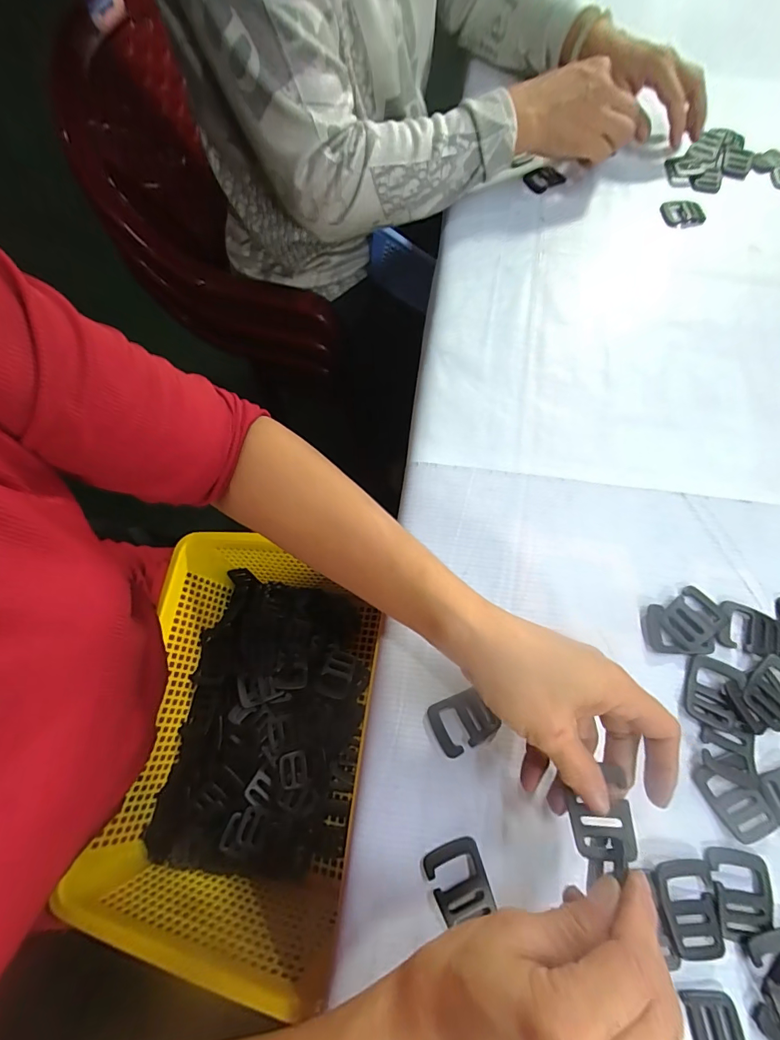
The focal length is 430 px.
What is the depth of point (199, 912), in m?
0.325
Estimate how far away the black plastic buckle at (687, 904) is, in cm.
24.3
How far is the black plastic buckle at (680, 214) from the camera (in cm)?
46.0
